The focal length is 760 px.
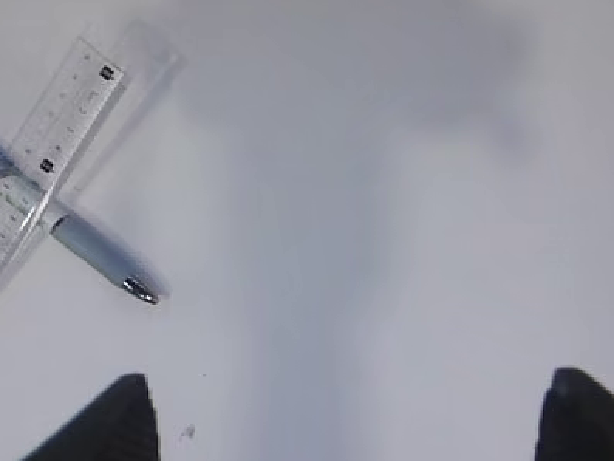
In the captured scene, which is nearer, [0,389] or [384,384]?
[384,384]

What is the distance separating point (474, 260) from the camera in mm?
319

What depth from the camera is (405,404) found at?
0.33 meters

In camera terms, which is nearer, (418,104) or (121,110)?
(418,104)

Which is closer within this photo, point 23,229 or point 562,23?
point 562,23

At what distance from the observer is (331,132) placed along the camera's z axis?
32.6cm

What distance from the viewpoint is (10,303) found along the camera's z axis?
1.178ft

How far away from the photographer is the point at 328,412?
0.34 metres

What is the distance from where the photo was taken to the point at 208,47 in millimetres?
335

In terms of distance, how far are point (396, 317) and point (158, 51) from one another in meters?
0.16

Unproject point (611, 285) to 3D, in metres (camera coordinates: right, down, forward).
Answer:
(0.126, 0.023, 0.309)

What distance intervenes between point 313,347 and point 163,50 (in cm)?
14.6

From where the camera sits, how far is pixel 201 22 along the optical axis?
0.33 meters

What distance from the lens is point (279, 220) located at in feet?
1.09

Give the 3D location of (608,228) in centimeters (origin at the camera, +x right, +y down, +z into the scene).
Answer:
(12.5, -0.1, 30.8)

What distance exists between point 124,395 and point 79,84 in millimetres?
244

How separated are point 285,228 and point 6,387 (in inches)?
5.97
